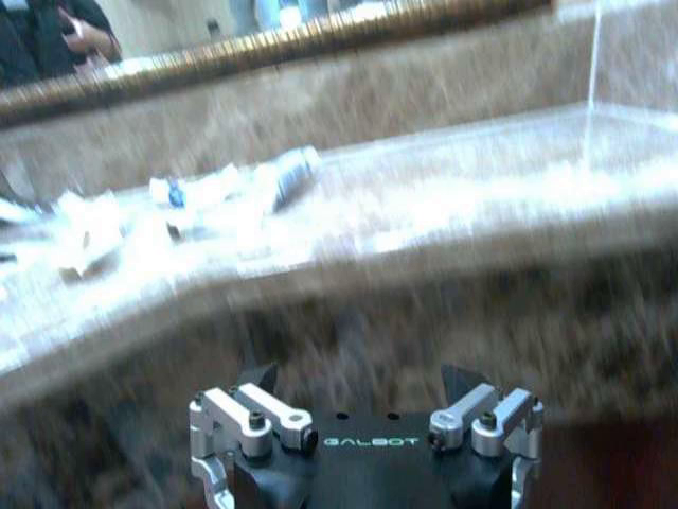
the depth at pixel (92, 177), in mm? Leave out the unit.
647

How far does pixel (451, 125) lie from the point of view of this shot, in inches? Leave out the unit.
22.7

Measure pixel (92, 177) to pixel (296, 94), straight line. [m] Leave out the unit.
0.411

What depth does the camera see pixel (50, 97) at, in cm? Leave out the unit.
60.6

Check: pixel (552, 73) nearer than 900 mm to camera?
Yes.

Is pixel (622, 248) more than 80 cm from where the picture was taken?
No.

